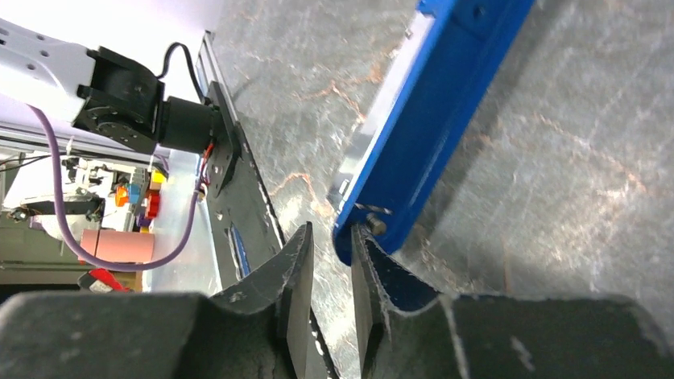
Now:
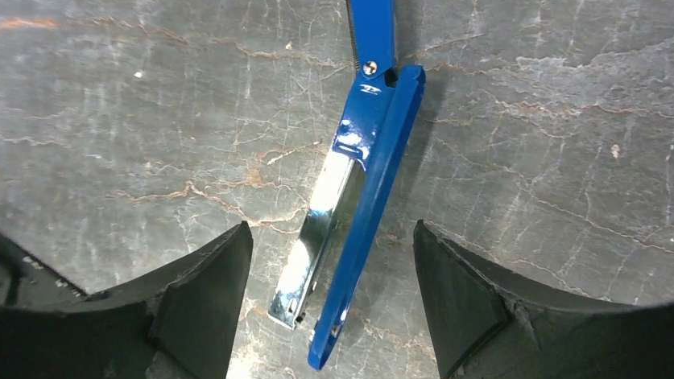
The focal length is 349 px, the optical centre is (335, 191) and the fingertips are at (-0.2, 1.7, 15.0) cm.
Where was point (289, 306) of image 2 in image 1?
[339, 187]
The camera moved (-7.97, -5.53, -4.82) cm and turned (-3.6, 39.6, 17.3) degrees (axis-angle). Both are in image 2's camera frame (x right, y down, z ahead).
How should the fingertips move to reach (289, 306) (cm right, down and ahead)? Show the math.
Match in image 1: (339, 187)
Lens distortion: small
With the camera's turn undone = (339, 187) rotated by (3.6, -39.6, -17.3) degrees = (51, 204)
Parallax in x = 51 − 289 = -238 px
Pixels from centre = 51 − 335 = -284 px
Depth = (focal length × move right − pixels from centre × move ahead) ÷ parallax = (349 × (-7.97) − (-284) × (-4.82)) ÷ (-238) = (-2781.53 − 1368.88) ÷ (-238) = -4150.41 ÷ (-238) = 17.4 cm
Right of the camera = (x − centre x) × depth ÷ focal length = (289 − 335) × 17.4 ÷ 349 = -2.3 cm
Down from the camera = (y − centre y) × depth ÷ focal length = (306 − 191) × 17.4 ÷ 349 = 5.7 cm
Offset = (right, down, depth) − fingertips = (-2.3, 5.7, 17.4) − (-0.2, 1.7, 15.0) = (-2.1, 4.0, 2.4) cm
Between the fingers? no
